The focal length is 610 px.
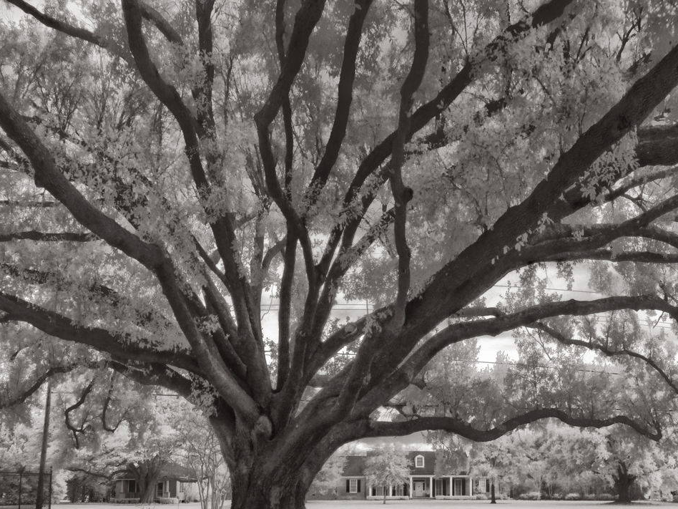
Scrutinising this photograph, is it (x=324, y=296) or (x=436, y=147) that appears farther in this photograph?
(x=324, y=296)

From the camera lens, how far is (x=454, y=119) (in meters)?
7.74

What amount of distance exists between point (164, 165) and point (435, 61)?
4861 mm

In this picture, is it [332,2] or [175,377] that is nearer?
[332,2]

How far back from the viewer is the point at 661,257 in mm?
11080

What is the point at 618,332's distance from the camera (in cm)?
1695

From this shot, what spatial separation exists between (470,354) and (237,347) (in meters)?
9.64

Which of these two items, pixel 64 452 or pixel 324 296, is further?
pixel 64 452

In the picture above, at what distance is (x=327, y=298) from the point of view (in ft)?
40.4

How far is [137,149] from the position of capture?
30.7 ft

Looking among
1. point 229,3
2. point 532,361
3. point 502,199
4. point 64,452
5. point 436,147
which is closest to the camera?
point 502,199

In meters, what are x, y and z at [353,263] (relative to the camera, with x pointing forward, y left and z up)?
(11.51, -0.27, -0.18)

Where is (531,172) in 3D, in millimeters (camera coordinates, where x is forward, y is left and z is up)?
(7334, -2296, 979)

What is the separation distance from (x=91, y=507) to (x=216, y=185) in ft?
115

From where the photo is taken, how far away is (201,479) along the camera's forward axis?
89.1 feet

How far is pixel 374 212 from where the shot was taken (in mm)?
12023

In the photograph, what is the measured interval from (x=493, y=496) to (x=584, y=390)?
3524 centimetres

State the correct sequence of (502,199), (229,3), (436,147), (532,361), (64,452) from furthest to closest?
(64,452) > (532,361) > (229,3) > (436,147) > (502,199)

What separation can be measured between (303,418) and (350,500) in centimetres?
5593

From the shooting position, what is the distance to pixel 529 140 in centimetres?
709

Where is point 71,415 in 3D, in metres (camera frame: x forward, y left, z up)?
(25.40, 11.11, -6.69)

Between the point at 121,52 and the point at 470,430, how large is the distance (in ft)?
34.2

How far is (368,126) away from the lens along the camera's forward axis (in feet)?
36.2
